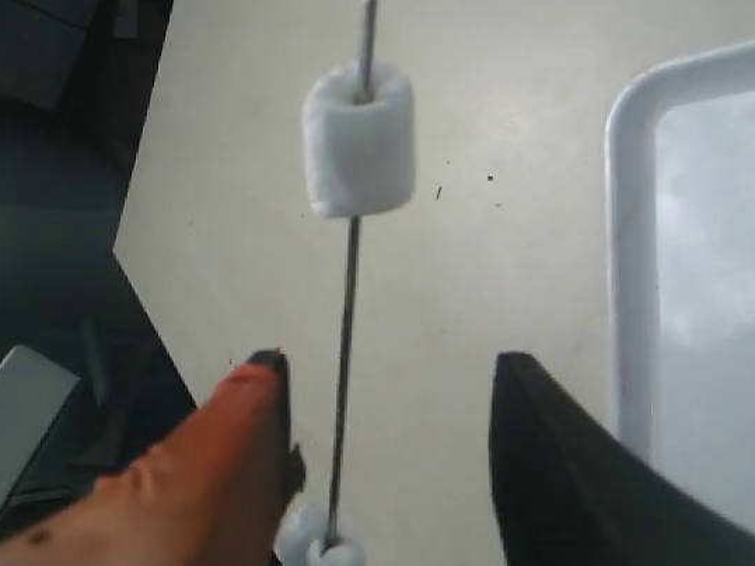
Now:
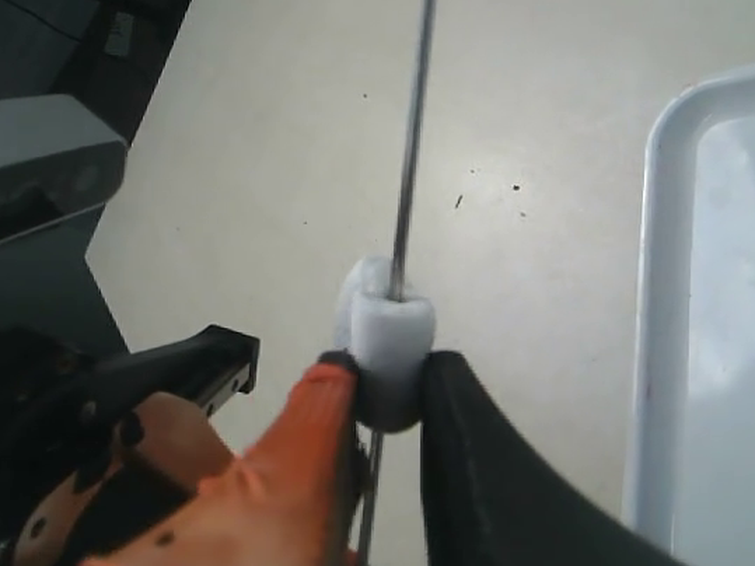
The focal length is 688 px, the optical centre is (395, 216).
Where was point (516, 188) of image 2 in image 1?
[490, 178]
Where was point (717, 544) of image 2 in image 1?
hidden
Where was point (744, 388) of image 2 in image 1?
[711, 379]
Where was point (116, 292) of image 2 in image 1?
[145, 288]
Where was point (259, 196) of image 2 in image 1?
[259, 192]
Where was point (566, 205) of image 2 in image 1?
[537, 195]
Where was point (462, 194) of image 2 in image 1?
[442, 185]
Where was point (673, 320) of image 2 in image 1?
[641, 311]
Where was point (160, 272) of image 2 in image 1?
[180, 268]
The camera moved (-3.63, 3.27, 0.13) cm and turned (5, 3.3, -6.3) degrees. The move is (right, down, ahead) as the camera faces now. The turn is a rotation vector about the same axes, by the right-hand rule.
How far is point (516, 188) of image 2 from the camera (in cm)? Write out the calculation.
Match in image 1: (490, 178)
Lens distortion: small
Corrected for the turn = (490, 178) rotated by (-5, -3.3, 6.3) degrees = (450, 246)
Shift in x = 450 - 516 = -66 px
Pixels from centre = 450 - 395 = 55 px
Depth = (focal length · move right - pixels from centre · move ahead) / shift = (688 · (-3.63) - 55 · 0.13) / (-66) = (-2497.44 - 7.15) / (-66) = -2504.59 / (-66) = 37.9 cm
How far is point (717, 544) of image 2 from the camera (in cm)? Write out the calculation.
Match in image 1: hidden, so can't triangulate
Depth ≈ 25.9 cm
